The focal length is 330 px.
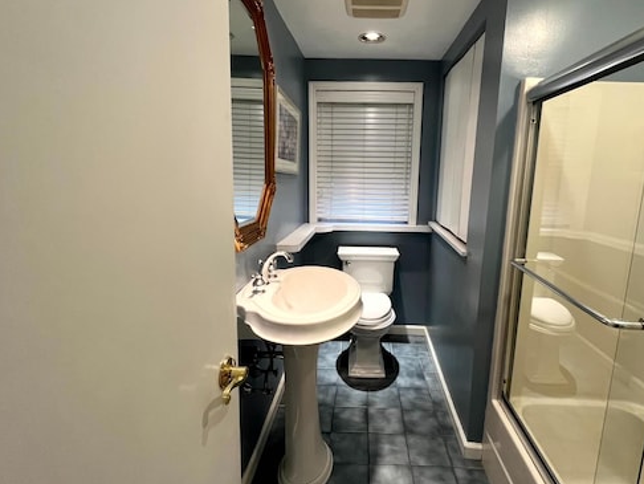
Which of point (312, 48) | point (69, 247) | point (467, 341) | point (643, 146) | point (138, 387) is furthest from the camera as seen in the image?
point (312, 48)

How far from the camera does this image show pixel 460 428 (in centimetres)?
172

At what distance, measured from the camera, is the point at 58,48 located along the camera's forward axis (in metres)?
0.37

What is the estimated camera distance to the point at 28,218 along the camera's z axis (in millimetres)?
360

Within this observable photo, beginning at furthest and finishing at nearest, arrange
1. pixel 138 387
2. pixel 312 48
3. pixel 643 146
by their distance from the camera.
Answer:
pixel 312 48 > pixel 643 146 > pixel 138 387

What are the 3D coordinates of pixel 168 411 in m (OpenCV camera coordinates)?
(-0.26, 0.29, 0.61)

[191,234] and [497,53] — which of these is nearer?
[191,234]

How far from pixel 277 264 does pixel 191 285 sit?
141 centimetres

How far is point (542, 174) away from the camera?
1.32m

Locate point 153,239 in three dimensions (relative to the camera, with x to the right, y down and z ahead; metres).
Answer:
(-0.25, -0.01, 0.54)

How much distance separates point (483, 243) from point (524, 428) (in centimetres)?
81

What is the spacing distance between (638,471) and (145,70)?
1.89 m

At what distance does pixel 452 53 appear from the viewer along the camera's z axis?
2060 millimetres

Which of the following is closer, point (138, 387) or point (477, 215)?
point (138, 387)

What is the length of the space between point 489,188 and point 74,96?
4.79ft

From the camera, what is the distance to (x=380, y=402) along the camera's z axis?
2076 millimetres

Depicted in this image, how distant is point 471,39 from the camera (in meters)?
1.69

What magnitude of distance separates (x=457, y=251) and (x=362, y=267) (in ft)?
2.96

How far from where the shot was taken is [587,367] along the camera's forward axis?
4.59 feet

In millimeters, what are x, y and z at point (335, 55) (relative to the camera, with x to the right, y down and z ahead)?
(124, -1393, 2408)

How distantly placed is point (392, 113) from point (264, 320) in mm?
2043

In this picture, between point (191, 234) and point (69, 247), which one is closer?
point (69, 247)

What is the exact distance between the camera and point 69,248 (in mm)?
405
